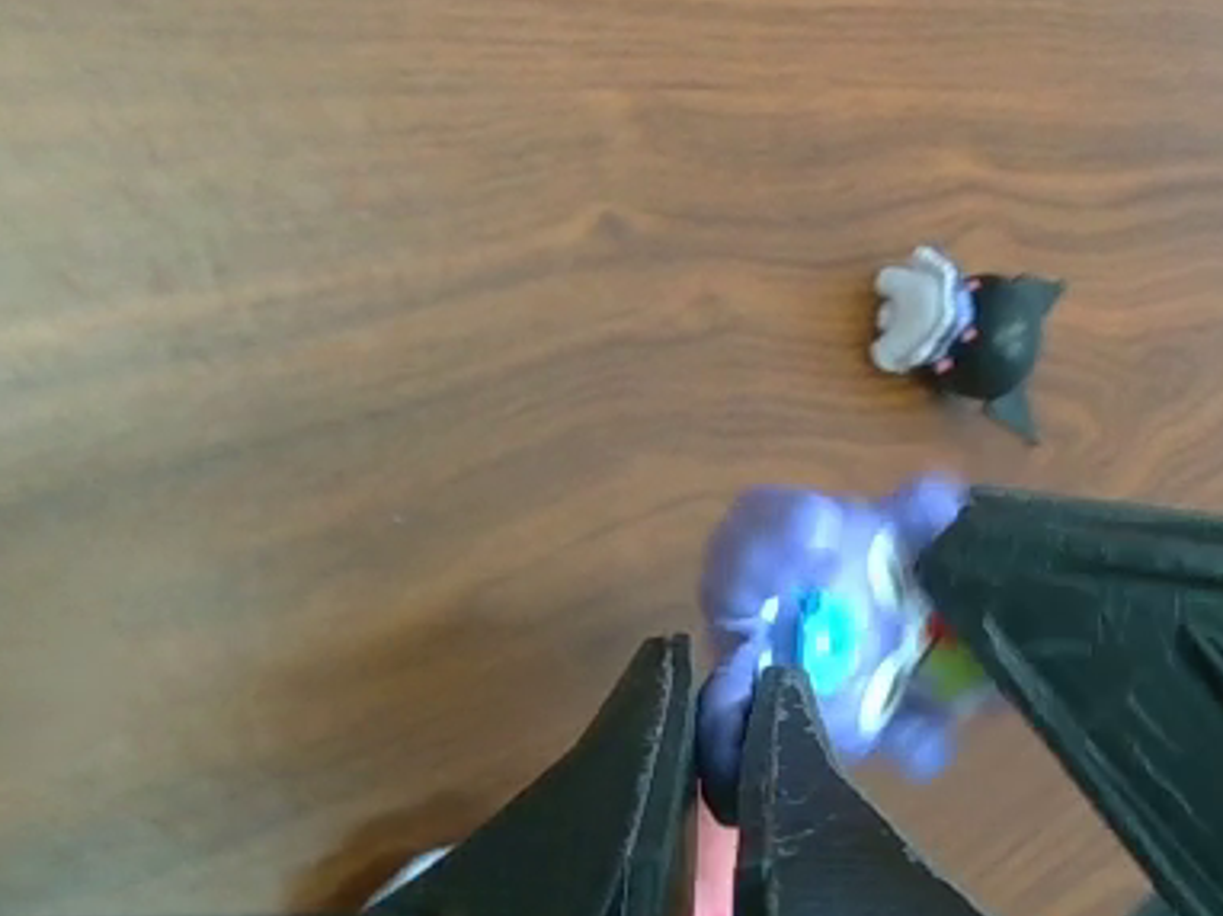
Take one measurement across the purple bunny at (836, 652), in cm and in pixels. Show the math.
True size ≈ 3.6 cm
Edges: (823, 495), (845, 754)
Apparent size = √((845 − 823)² + (754 − 495)²) = 260 px
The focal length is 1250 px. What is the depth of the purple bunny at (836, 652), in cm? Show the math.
Depth = focal length × true size / apparent size = 1250 × 3.6 / 260 = 17.3 cm
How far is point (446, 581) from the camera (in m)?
0.250
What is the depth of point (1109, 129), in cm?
46.4
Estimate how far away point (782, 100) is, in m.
0.330
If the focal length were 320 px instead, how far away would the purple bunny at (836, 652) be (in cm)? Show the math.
Depth = focal length × true size / apparent size = 320 × 3.6 / 260 = 4.4 cm
